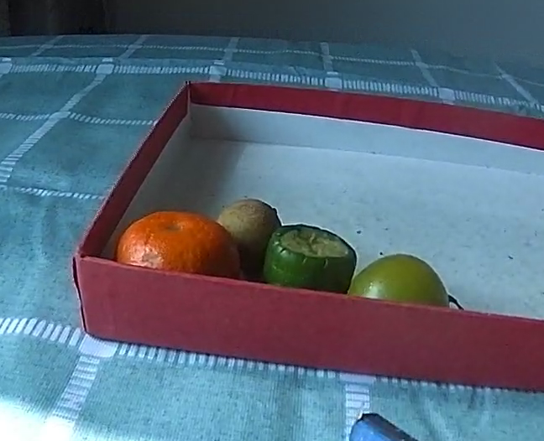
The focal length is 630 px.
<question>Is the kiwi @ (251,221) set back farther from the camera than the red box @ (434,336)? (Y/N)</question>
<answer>Y.</answer>
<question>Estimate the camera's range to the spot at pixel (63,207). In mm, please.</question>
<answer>Estimated at 285 mm.</answer>
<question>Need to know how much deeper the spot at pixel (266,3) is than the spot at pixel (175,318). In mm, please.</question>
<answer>Around 984 mm deeper.</answer>
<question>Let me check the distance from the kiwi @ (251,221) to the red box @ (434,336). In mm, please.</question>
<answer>~79 mm</answer>
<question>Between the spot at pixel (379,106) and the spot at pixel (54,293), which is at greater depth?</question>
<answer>The spot at pixel (379,106) lies farther out.</answer>
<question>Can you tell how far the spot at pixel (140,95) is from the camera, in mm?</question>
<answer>Somewhere near 430 mm.</answer>
